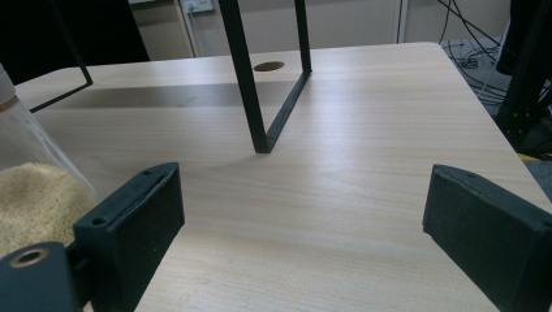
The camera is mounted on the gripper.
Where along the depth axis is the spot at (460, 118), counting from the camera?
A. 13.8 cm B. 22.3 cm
B
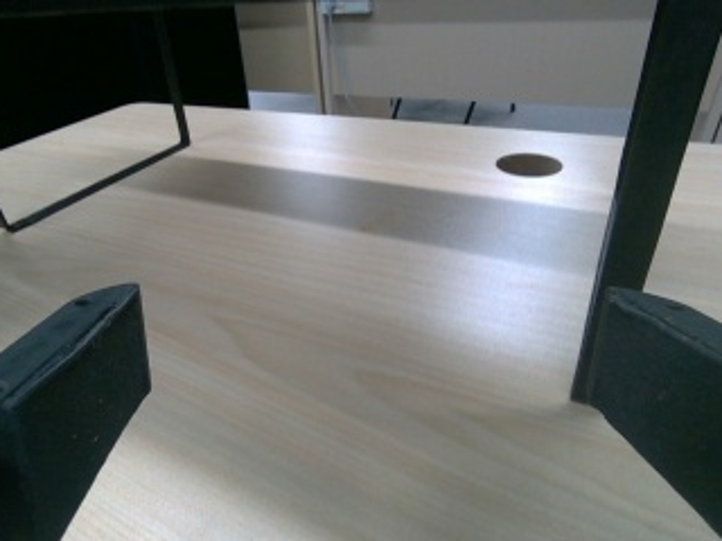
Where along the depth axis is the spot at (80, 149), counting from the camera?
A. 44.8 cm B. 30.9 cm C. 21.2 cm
A
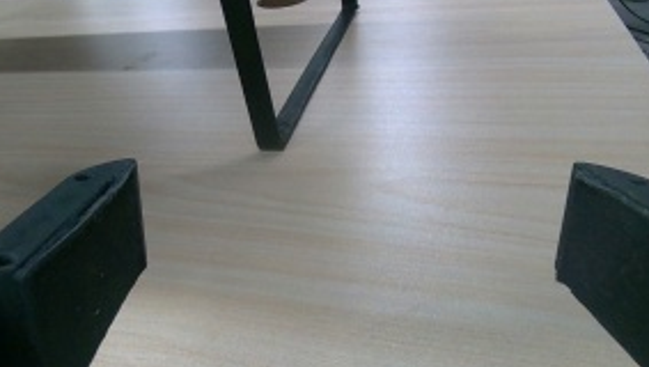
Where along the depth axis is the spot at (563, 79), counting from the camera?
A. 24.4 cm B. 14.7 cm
A
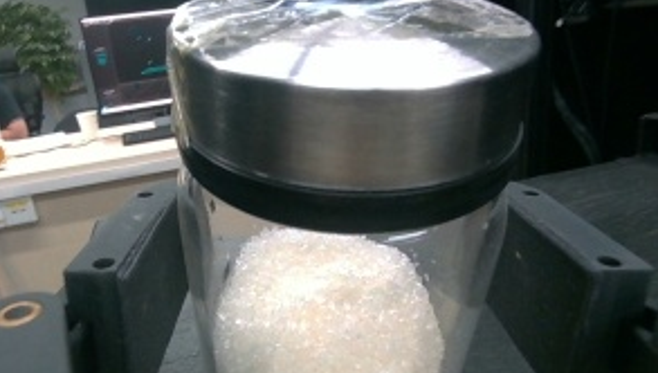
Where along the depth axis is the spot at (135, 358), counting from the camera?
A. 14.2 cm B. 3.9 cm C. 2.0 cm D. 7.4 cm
D
